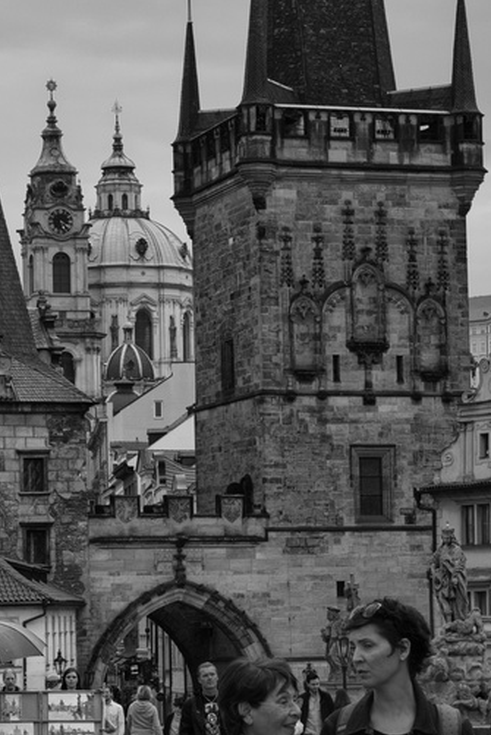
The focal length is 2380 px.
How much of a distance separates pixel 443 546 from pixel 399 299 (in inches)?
1381

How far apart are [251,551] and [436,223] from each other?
11701 millimetres

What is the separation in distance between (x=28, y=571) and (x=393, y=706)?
192ft

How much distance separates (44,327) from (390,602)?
222ft

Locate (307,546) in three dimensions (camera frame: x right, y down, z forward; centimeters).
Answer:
(176, 510, 6769)

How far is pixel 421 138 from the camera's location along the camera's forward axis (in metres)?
71.5

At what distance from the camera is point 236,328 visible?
2782 inches

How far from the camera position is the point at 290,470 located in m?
68.5

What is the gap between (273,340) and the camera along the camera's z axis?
226ft

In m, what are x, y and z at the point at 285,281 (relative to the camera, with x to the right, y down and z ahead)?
(1.15, -2.48, 69.62)

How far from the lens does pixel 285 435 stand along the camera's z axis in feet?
225

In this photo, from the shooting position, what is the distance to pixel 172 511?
218 ft

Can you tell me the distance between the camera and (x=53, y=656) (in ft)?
198

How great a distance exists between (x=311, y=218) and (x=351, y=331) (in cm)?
350

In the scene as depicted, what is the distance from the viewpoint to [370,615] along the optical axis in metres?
6.40

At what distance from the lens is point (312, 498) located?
6829 cm

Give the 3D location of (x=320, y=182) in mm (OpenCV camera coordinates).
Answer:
(2177, -5406, 70302)

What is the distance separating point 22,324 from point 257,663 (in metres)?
63.8
